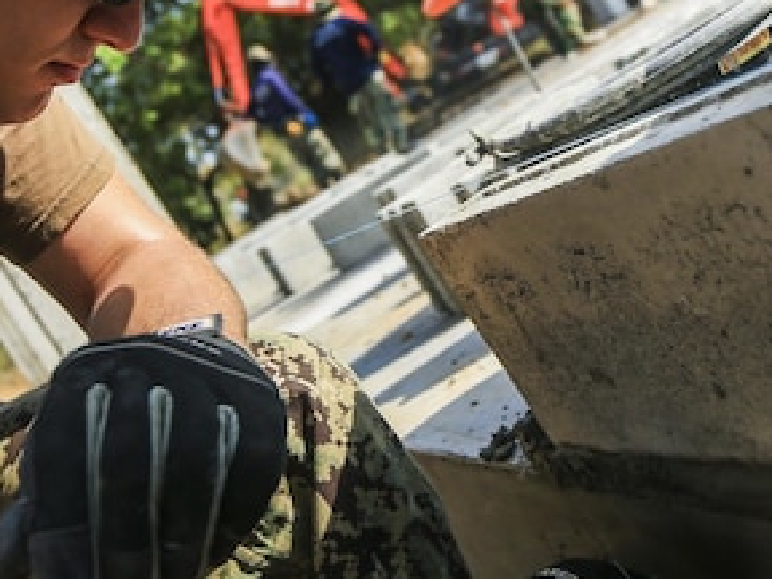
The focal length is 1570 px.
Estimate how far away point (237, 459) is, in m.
0.781
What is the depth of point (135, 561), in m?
0.753
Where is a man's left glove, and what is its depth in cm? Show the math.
Pixel: (143, 470)
Edges: (4, 577), (253, 360)
Apparent span = sqrt((253 - 4)^2 + (577 - 360)^2) = 330 px
Real span: about 16.1 cm
Distance = focal length * real span / apparent span = 1570 * 16.1 / 330 = 76.6 cm
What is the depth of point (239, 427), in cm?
79.1
